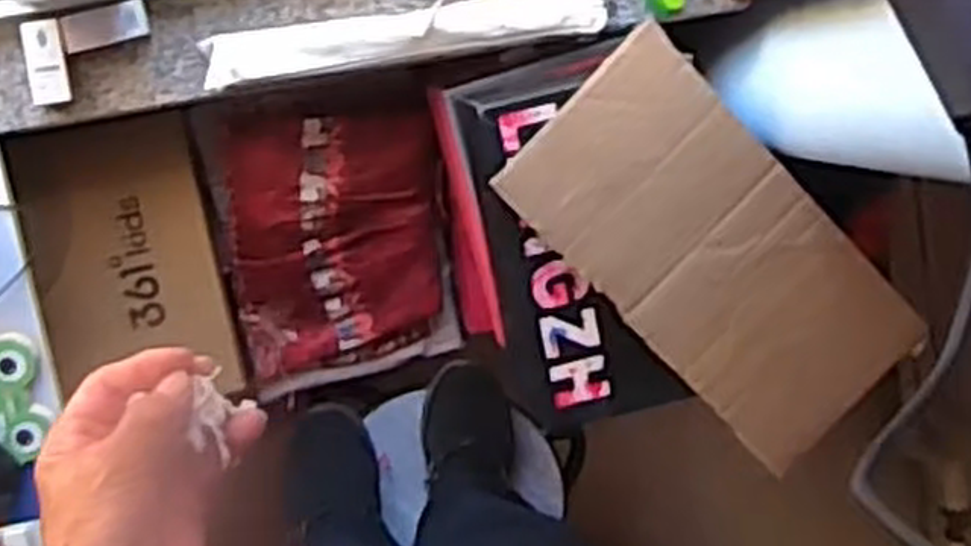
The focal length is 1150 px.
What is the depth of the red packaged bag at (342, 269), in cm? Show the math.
Edges: (292, 108), (292, 394)
Actual span: about 30.5 cm
Span in pixels = 394 - 108 = 286 px
Depth = focal length * actual span / span in pixels = 1150 * 30.5 / 286 = 122.6 cm
